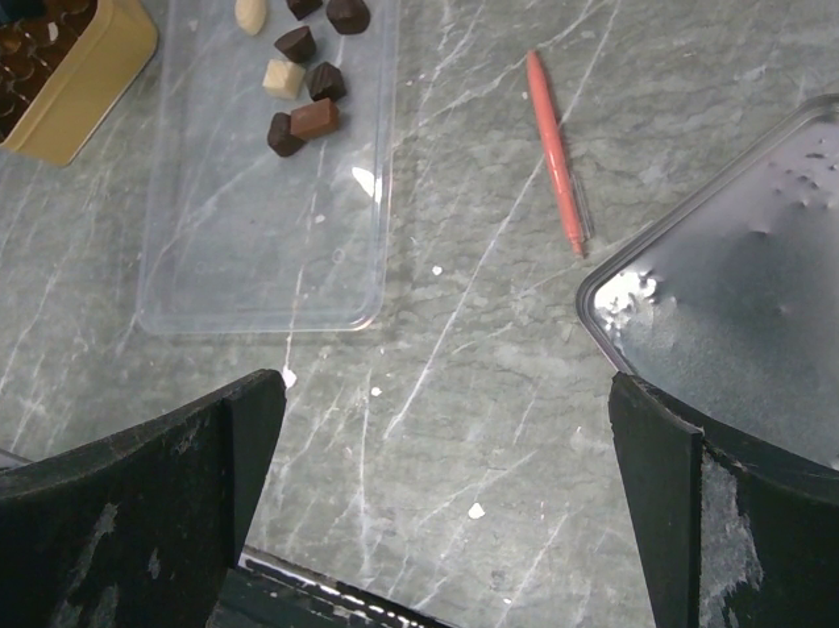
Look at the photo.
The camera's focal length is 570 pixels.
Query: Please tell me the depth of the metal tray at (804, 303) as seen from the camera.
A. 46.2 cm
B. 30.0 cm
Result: B.
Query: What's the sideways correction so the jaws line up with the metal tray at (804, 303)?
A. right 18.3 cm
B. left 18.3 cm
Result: A.
